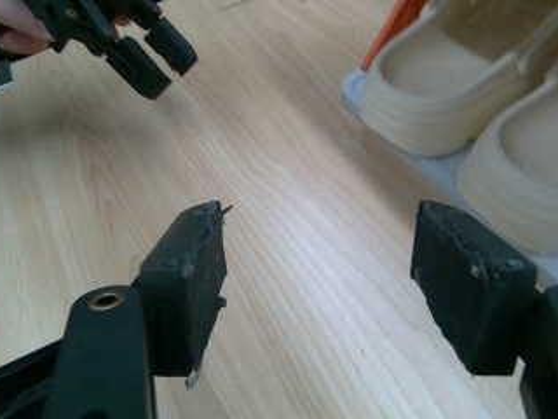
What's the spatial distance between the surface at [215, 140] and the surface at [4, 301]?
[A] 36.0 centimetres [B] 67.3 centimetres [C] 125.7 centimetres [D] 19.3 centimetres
D
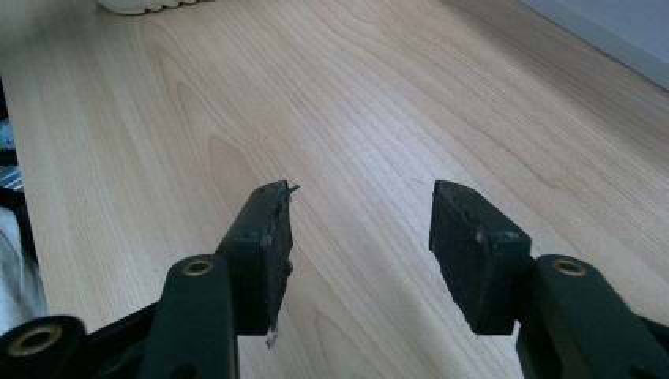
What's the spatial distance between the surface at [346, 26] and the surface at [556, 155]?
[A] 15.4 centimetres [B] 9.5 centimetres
A
